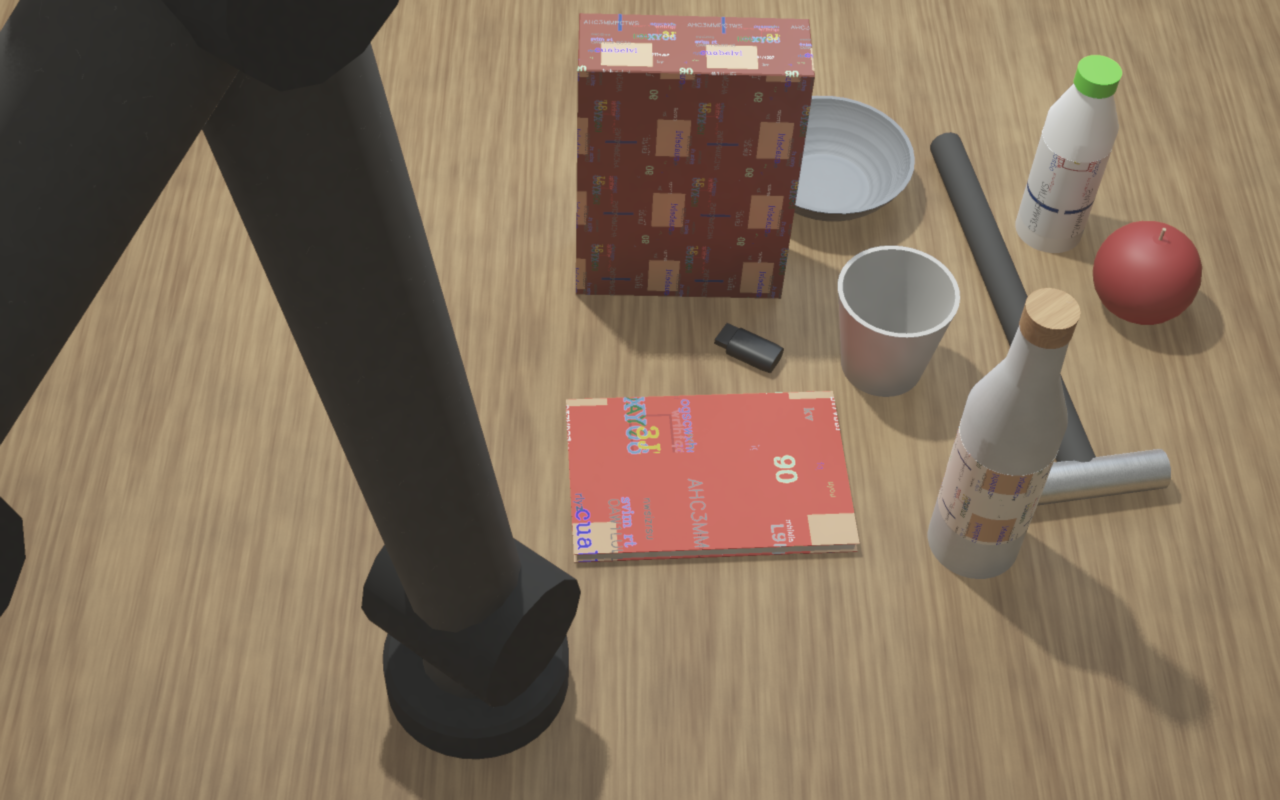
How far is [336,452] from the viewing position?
1.147 m

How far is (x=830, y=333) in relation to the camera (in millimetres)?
1227

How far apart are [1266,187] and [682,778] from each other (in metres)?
0.688

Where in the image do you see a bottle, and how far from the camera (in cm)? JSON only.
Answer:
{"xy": [1006, 445], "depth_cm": 99.4}

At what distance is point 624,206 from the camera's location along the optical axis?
3.836 feet

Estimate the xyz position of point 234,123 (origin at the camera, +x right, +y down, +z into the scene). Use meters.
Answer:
(-0.134, -0.091, 0.564)

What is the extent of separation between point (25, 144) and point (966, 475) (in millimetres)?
666

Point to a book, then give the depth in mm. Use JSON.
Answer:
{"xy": [708, 477], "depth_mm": 1133}

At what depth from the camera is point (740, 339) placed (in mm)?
1203

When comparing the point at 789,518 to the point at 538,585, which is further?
the point at 789,518

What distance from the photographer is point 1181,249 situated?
119.8 centimetres

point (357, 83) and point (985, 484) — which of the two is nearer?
point (357, 83)

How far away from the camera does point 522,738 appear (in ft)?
3.299

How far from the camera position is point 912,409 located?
46.75 inches

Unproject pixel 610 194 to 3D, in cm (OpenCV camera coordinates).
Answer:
(-2.0, -13.9, 116.0)

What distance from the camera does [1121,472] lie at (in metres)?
1.129

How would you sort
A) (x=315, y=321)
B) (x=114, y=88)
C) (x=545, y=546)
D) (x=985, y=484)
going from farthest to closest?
(x=545, y=546)
(x=985, y=484)
(x=315, y=321)
(x=114, y=88)

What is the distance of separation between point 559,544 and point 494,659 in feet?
0.638

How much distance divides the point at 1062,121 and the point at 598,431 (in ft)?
1.288
